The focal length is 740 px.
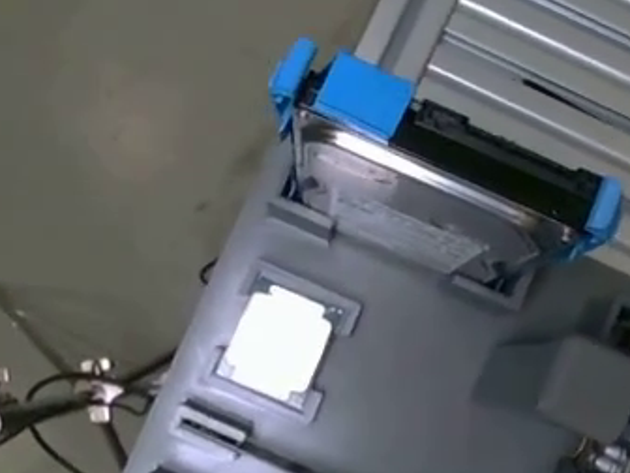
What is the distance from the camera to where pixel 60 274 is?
4.033 ft

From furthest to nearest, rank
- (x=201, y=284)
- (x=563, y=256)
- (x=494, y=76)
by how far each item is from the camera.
(x=201, y=284), (x=494, y=76), (x=563, y=256)

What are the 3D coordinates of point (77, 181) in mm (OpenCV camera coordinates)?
(-397, -90, 1260)

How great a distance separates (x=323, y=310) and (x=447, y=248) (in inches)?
3.25

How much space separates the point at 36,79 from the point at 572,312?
1.143 meters

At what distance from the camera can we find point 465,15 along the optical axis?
40.6 cm

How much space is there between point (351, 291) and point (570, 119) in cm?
14.9

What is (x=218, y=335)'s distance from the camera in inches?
14.37

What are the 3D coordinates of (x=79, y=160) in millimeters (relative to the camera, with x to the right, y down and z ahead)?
(-395, -125, 1267)

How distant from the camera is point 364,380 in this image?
14.36 inches

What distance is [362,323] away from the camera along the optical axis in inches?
14.55

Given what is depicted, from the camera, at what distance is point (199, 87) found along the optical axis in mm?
1290

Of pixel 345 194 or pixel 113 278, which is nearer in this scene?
pixel 345 194

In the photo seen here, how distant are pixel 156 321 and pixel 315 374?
0.892 meters

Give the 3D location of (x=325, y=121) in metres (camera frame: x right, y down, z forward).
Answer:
(0.003, -0.035, 0.234)

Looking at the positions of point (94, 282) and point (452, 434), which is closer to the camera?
point (452, 434)

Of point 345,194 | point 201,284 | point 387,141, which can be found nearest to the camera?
point 387,141

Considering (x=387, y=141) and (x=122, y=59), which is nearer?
(x=387, y=141)

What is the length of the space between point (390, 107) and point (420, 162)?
0.019m

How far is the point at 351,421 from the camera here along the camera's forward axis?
1.186 feet

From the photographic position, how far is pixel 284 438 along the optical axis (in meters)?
0.361

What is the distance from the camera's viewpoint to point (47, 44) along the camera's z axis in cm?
130.4

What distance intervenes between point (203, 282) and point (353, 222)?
0.863 meters
